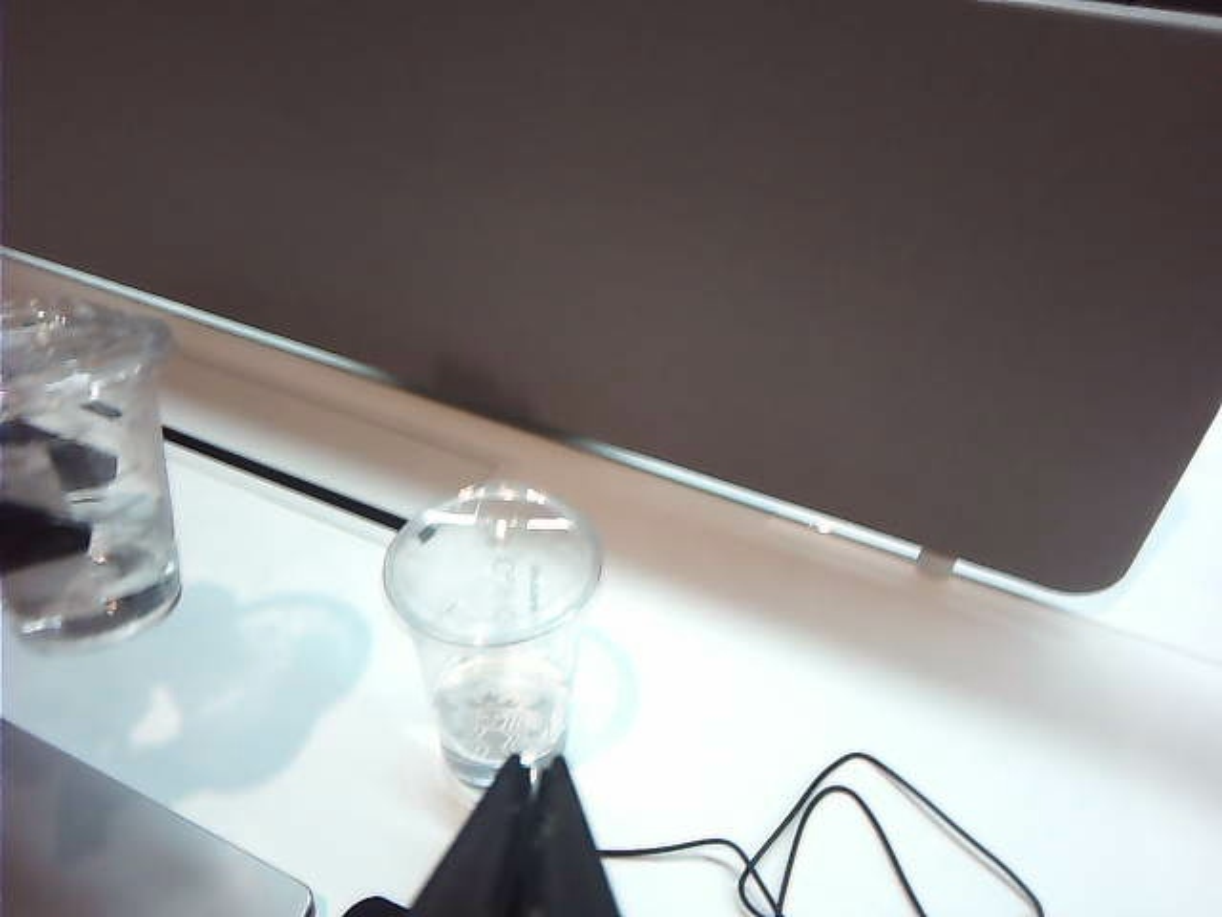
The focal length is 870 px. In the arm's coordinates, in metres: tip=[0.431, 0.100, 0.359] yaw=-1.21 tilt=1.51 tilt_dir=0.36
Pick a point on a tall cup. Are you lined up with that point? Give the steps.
Tall cup: pixel (491, 612)
Where the gripper would land if it went straight down: below the picture
Gap right in the picture ≈ -0.039 m
Gap up in the picture ≈ 0.201 m
Picture right, in the arm's axes = (cos(yaw), sin(yaw)) = (cos(-1.21), sin(-1.21)) = (0.353, -0.936)
Picture up, in the arm's axes = (-sin(yaw), cos(yaw)) = (0.936, 0.353)
Move = gap right * picture right + gap up * picture up = -0.039 * (0.353, -0.936) + 0.201 * (0.936, 0.353) = (0.174, 0.107) m
New position = tip + move = (0.431, 0.100) + (0.174, 0.107) = (0.605, 0.207) m
Distance to move = sqrt(0.174^2 + 0.107^2) = 0.204 m
Lined up (within 0.02 m)? 0.204 >= 0.02, so no
